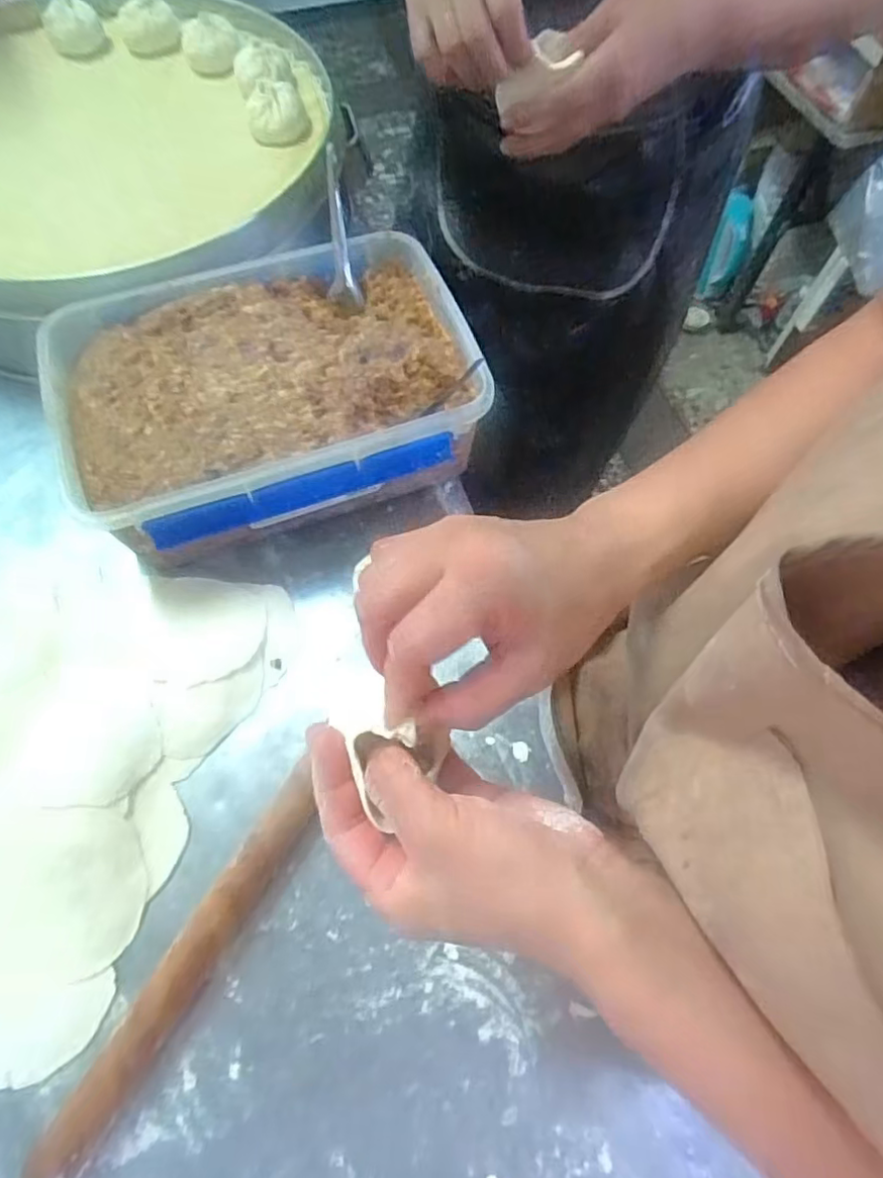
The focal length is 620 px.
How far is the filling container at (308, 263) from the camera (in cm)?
59.0
